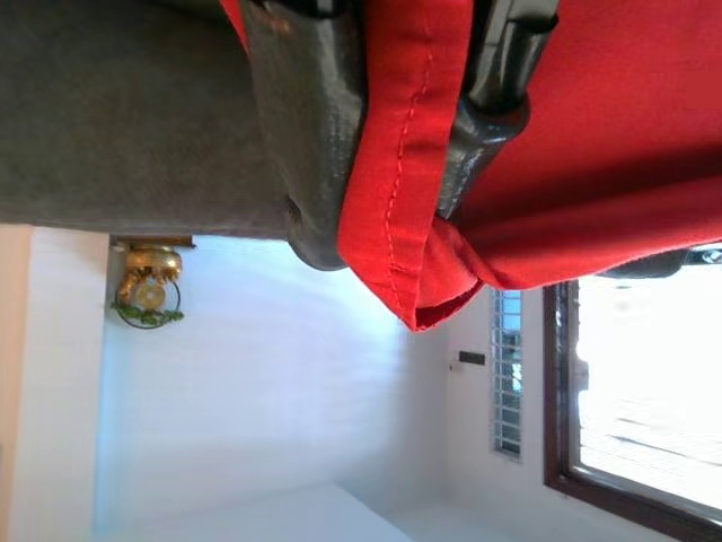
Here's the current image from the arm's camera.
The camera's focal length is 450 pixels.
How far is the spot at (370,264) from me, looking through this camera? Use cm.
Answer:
Looks like 6.9cm.
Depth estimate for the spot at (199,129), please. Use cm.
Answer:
The depth is 43.3cm.
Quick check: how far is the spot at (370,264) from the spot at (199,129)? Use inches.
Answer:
About 16.6in apart.
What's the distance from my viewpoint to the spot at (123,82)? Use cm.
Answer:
Somewhere near 39.6cm.
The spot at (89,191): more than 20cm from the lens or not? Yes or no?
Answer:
Yes
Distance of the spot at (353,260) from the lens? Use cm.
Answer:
I'd say 7.0cm.
